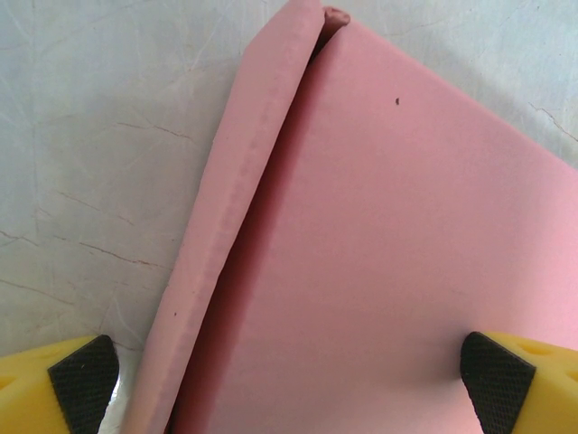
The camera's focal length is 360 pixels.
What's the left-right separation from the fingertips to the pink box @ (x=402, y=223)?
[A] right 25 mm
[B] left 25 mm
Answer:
A
